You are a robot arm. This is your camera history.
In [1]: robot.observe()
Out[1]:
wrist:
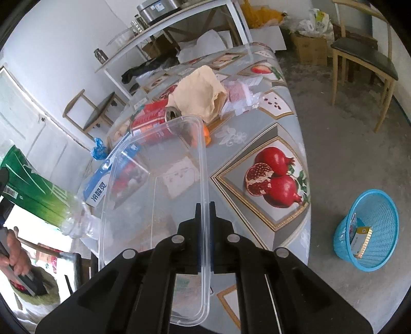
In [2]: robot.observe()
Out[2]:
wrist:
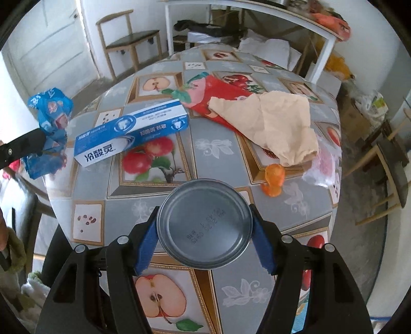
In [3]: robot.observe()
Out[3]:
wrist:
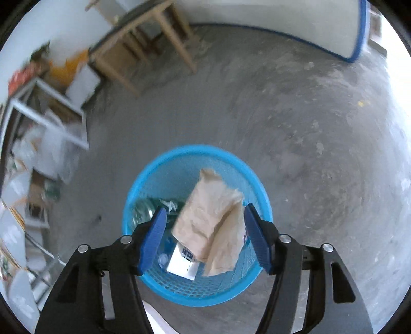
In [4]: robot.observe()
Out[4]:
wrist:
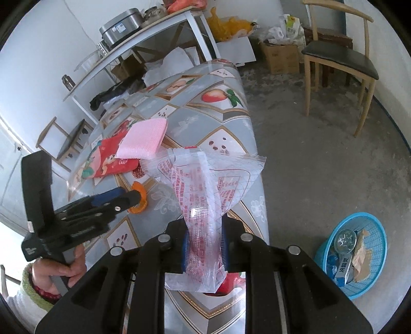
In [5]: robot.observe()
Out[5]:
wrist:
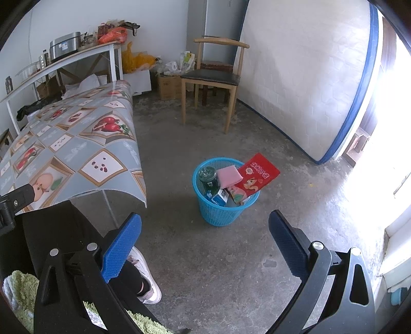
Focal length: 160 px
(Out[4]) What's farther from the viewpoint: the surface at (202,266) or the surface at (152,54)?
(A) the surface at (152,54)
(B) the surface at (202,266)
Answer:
A
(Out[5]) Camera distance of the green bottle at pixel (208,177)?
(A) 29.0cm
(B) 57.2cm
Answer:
B
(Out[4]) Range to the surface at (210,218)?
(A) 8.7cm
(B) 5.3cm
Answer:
A
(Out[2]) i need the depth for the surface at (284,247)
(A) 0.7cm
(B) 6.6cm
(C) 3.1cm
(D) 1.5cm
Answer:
B
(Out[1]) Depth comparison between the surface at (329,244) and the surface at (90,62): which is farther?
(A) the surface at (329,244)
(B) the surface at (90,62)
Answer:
B
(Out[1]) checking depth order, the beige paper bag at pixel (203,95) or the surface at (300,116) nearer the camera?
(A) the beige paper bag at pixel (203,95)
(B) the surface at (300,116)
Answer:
A
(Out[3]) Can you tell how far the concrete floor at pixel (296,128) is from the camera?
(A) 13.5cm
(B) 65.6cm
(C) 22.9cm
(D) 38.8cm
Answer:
D
